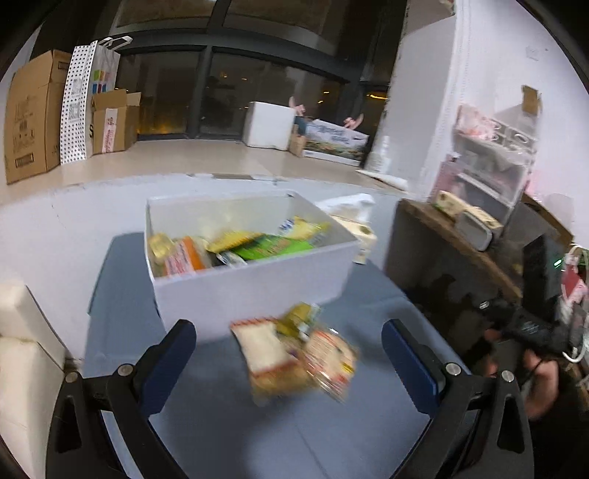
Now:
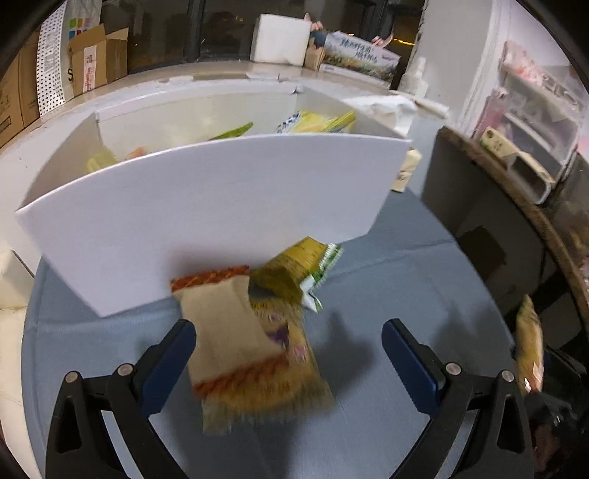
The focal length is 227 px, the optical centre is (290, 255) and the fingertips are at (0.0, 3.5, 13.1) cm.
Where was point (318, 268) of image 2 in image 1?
[310, 319]
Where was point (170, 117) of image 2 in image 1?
[204, 212]
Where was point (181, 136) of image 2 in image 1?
[210, 226]
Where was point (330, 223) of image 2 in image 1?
[315, 293]
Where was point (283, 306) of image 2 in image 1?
[291, 339]
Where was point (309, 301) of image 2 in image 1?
[305, 337]
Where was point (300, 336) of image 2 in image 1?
[302, 353]
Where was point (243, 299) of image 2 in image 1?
[272, 333]
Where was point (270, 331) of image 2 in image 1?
[288, 350]
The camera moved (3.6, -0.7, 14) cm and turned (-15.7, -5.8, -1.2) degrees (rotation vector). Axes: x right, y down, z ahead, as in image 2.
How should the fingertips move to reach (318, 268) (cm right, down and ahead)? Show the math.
In image 1: (310, 319)
Lens distortion: small
With the camera's turn undone = (310, 319) rotated by (15.7, 5.8, 1.2) degrees = (332, 256)
Parallax in x = 332 - 318 = 14 px
Pixels from centre = 332 - 290 = 42 px
Depth = (focal length * move right - pixels from centre * move ahead) / parallax = (227 * 3.6 - 42 * 14) / 14 = (817.2 - 588) / 14 = 229.2 / 14 = 16.4 cm
Right of the camera = (x - centre x) * depth / focal length = (318 - 290) * 16.4 / 227 = 2.0 cm
Down from the camera = (y - centre y) * depth / focal length = (268 - 255) * 16.4 / 227 = 0.9 cm
Offset = (right, down, depth) - fingertips = (2.0, 0.9, 16.4) - (0.0, 3.5, 13.1) = (2.0, -2.6, 3.3) cm
Would closing now pinch that exact spot? no
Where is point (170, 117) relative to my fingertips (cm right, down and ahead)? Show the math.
In image 1: (204, 212)
Lens distortion: too large to triangulate
Depth: about 21.6 cm
Right of the camera: about -15.0 cm
Down from the camera: about -17.3 cm
Offset = (right, down, depth) - fingertips = (-15.0, -17.3, 21.6) - (0.0, 3.5, 13.1) = (-15.0, -20.8, 8.5) cm
Would closing now pinch that exact spot? no
